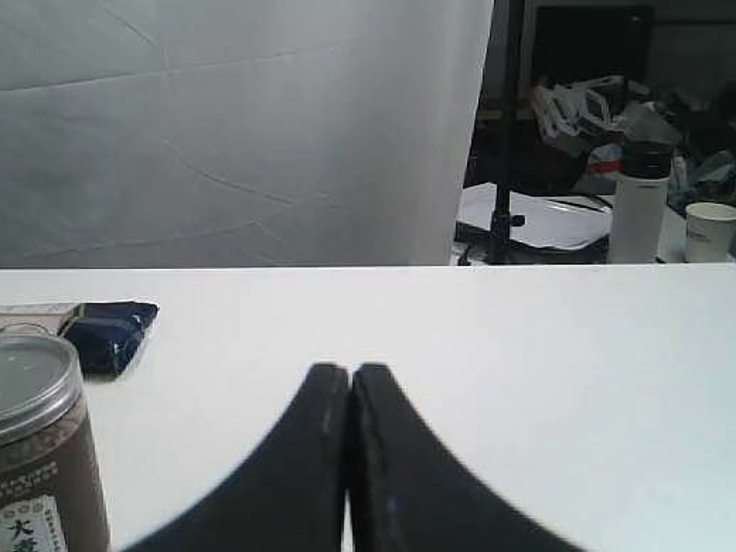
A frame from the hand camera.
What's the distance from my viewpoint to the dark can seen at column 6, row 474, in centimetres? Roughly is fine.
roughly 29 centimetres
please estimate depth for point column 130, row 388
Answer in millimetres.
roughly 506 millimetres
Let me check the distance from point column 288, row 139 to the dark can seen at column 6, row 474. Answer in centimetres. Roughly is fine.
roughly 76 centimetres
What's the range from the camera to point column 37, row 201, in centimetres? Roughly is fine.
roughly 100 centimetres
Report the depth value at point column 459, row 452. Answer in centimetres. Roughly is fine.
roughly 45 centimetres
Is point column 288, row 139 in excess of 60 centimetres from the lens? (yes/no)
yes
